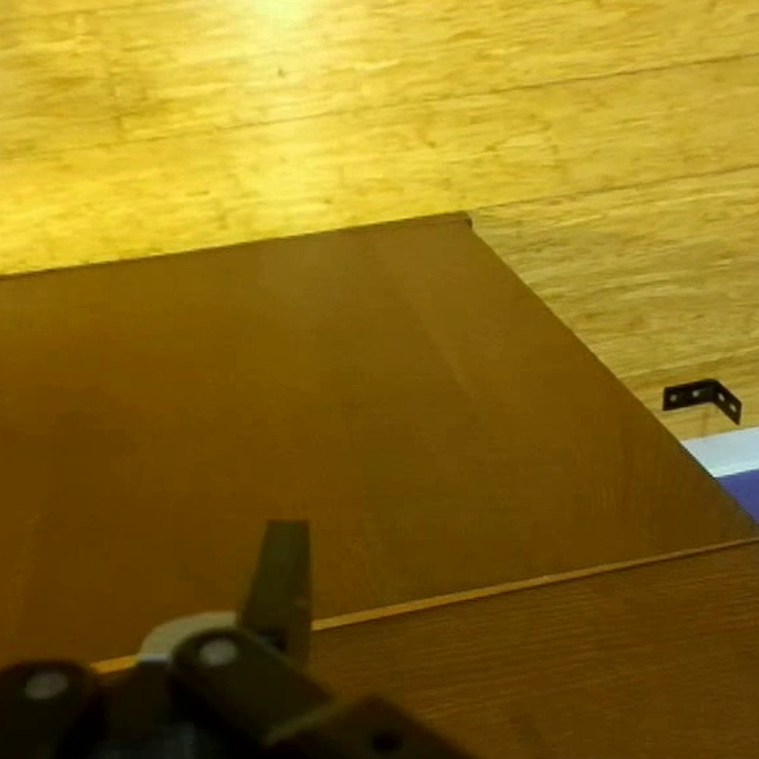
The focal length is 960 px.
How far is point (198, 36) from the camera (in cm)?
107.2
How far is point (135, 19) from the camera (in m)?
1.049
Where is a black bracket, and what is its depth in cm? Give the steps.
Position in the image: (700, 394)
Edges: (663, 390), (742, 404)
Size in pixels = sqrt((742 - 663)^2 + (404 - 390)^2) = 80 px
Physical size ≈ 12.9 cm
Depth = focal length * physical size / size in pixels = 960 * 12.9 / 80 = 154.8 cm
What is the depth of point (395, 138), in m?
1.178
